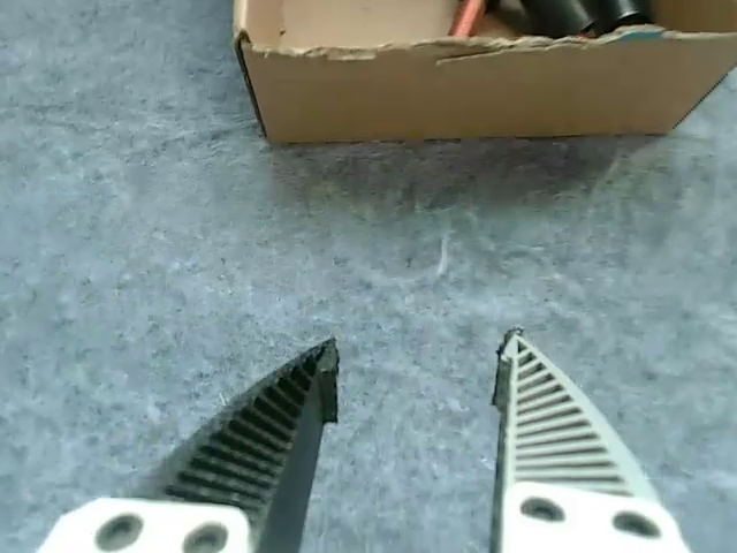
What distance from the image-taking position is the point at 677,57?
0.15m

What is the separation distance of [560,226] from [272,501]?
134 millimetres

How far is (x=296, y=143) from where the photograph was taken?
0.612 feet

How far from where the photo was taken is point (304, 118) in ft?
0.56

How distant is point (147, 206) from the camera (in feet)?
0.59

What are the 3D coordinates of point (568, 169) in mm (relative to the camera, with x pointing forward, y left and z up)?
(184, -70, 37)

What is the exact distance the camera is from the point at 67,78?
19.9 centimetres

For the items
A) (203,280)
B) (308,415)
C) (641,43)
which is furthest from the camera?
(203,280)

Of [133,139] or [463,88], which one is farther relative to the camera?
[133,139]

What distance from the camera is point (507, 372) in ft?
0.37

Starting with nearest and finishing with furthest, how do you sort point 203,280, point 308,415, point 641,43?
point 308,415
point 641,43
point 203,280

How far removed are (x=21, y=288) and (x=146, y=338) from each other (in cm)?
4.6

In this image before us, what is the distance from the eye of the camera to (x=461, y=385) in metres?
0.16

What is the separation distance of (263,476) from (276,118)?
119mm

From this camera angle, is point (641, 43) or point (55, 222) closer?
point (641, 43)

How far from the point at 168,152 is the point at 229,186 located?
0.03 m

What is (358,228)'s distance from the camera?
6.92 inches

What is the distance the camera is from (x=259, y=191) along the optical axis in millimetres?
181

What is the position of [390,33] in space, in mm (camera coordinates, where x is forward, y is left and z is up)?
(204, -8, 94)

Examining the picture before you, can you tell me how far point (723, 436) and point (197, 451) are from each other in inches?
5.84

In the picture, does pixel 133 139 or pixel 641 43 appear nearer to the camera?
pixel 641 43

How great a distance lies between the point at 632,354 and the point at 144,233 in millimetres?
162

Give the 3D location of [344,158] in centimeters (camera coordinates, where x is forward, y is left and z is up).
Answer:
(18.6, 0.9, 4.2)
